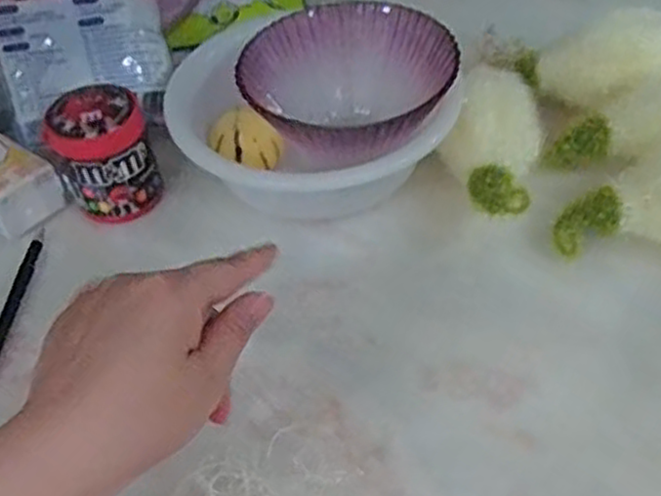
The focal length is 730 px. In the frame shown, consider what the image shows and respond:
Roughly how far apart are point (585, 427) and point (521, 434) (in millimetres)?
36

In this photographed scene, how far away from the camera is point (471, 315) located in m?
0.47

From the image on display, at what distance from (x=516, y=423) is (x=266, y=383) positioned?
14.8cm

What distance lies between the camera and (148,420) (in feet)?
0.91

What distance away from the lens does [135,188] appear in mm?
531

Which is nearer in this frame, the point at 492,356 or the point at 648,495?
the point at 648,495

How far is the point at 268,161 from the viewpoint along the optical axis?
55.2 cm

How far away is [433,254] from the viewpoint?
51.4 cm

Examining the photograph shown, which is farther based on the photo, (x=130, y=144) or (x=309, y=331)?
(x=130, y=144)

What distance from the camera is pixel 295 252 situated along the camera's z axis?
508 millimetres

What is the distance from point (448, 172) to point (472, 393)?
0.607 ft

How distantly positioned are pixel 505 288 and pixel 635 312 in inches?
3.18

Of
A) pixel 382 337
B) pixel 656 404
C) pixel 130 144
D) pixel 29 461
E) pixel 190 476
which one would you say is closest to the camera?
pixel 29 461

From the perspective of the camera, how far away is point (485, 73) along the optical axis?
21.57 inches

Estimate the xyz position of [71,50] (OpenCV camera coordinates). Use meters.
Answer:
(-0.188, -0.139, 0.560)

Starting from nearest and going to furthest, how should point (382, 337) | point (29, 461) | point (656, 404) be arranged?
point (29, 461), point (656, 404), point (382, 337)

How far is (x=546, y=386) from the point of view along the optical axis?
1.394ft

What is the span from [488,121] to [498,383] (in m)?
0.18

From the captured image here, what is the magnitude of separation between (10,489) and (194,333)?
0.09m

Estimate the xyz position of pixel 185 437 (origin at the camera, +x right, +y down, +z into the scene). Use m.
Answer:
(-0.060, 0.079, 0.289)

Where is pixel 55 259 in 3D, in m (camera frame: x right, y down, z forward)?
(-0.199, 0.011, 0.530)

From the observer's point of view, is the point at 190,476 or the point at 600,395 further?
the point at 600,395

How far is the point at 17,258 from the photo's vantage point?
20.33 inches
